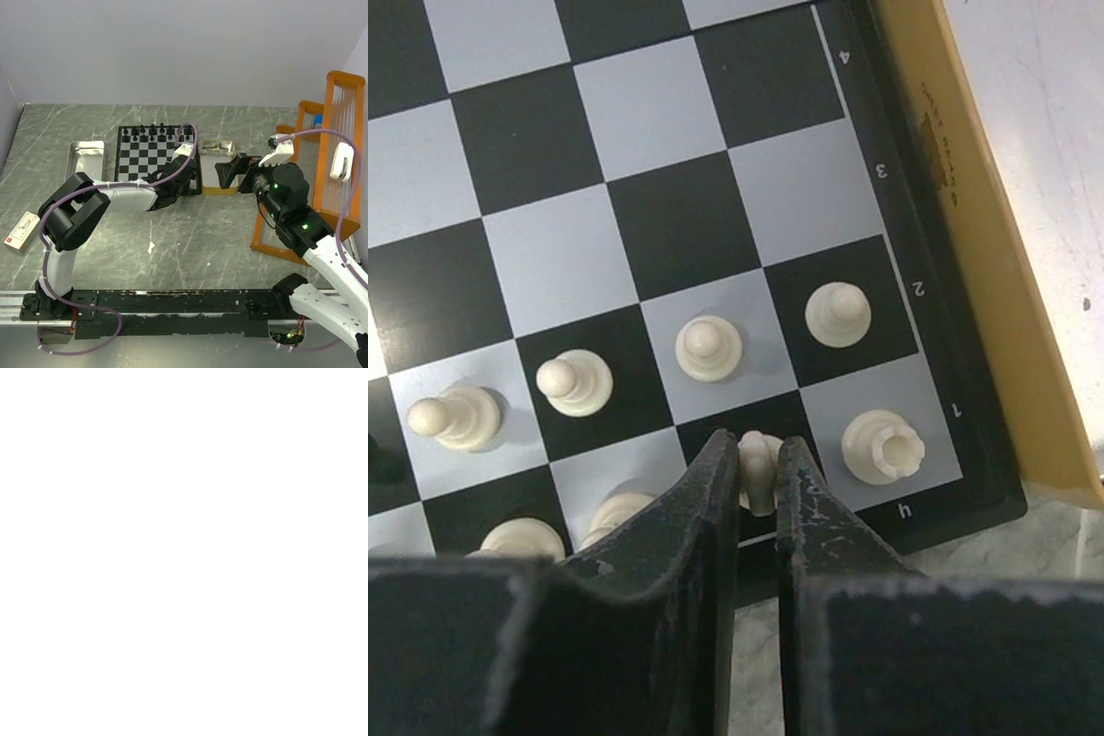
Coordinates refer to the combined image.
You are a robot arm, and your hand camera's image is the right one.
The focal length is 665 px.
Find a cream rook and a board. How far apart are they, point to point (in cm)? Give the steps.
Cream rook: pixel (883, 445), depth ≈ 15.6 cm
Board: pixel (526, 184), depth ≈ 16.5 cm
Difference in the image plane ≈ 10.9 cm
Depth difference = 16.5 − 15.6 = 0.9 cm
Straight-line distance = √(difference in the image plane² + depth difference²) = √(10.9² + 0.9²) = 10.9 cm
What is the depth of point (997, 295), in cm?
15.1
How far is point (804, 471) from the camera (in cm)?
11.9
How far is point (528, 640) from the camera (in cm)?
3.3
